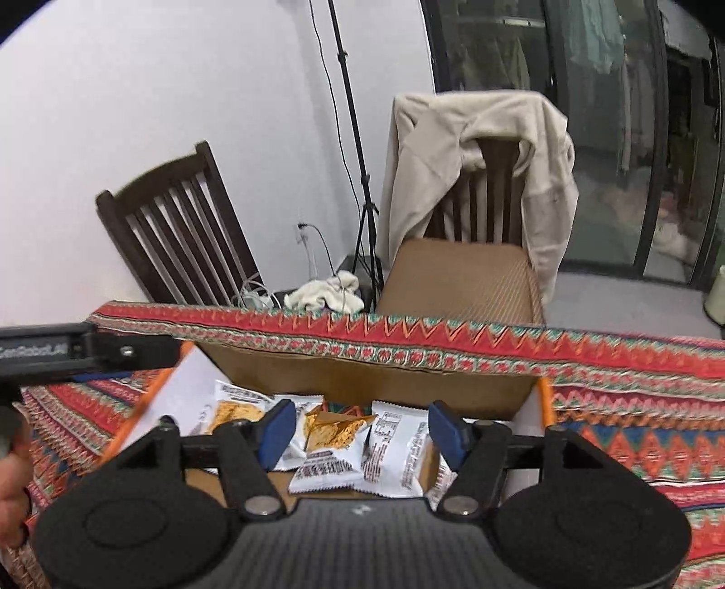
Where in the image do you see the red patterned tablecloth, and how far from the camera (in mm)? (635, 408), 235mm
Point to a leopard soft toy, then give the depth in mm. I don't see a leopard soft toy.
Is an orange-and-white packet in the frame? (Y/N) Y
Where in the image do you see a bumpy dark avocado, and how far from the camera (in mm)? I'd need a view that shows the bumpy dark avocado, and this one doesn't.
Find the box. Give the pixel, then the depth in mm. (363, 376), 269mm
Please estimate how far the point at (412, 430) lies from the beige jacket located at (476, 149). 805mm
